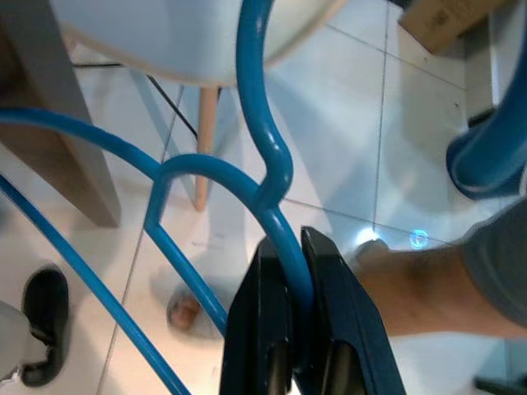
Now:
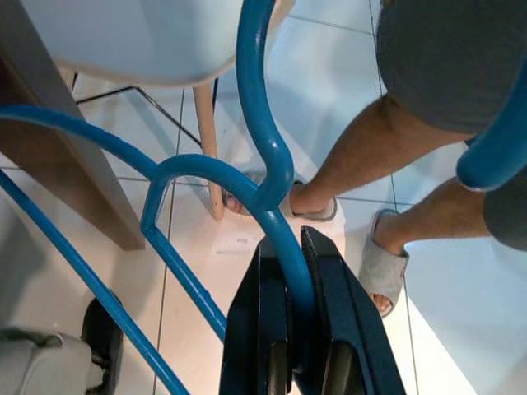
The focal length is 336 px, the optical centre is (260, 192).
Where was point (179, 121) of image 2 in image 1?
[177, 106]
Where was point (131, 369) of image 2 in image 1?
[80, 347]
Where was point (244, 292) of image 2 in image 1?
on the gripper
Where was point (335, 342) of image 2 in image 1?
on the gripper
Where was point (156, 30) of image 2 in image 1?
[175, 16]
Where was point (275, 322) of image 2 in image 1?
on the gripper
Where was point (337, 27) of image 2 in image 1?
[352, 38]
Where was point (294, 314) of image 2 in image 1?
on the gripper
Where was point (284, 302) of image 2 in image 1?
on the gripper
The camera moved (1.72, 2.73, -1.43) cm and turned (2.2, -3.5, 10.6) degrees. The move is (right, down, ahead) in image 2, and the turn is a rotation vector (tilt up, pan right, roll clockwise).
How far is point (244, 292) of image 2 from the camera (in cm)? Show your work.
Same point in image 1: it moves with the camera, so can't triangulate
Depth by eye ≈ 7.7 cm
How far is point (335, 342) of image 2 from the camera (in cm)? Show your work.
Same point in image 1: it moves with the camera, so can't triangulate
Depth by eye ≈ 6.5 cm
